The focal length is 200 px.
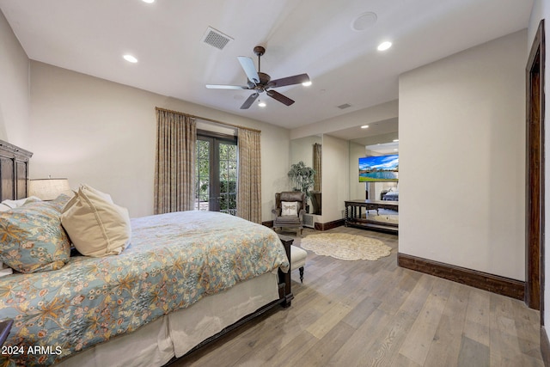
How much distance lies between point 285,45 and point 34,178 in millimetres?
3719

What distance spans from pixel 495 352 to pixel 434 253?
1.27 metres

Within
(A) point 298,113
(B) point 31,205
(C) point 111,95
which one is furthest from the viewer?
(A) point 298,113

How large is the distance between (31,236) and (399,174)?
3609 mm

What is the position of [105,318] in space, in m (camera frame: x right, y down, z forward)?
(-0.91, 0.72, 1.05)

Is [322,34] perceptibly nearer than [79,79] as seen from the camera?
Yes

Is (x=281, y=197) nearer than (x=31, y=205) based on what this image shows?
No

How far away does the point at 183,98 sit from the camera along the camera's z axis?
3754 millimetres

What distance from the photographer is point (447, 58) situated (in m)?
2.50

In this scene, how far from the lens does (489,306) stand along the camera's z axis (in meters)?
1.97

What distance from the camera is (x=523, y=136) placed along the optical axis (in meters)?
2.06

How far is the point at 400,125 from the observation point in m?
2.87

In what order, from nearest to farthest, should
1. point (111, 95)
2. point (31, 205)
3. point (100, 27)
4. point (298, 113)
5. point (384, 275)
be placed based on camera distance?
1. point (31, 205)
2. point (100, 27)
3. point (384, 275)
4. point (111, 95)
5. point (298, 113)

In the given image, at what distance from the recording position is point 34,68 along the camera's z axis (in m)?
2.61

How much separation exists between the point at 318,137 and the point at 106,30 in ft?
16.3

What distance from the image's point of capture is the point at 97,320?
1028 mm

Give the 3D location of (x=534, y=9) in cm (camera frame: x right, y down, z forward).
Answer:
(235, -158, 179)

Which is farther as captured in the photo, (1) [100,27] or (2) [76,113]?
(2) [76,113]

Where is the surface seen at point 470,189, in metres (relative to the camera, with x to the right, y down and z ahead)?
(2.34, 0.07, 2.36)

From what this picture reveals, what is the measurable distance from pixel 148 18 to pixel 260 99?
209 centimetres

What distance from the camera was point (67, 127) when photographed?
2820mm

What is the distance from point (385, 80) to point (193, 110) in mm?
3500

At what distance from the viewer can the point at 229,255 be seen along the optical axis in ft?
5.12
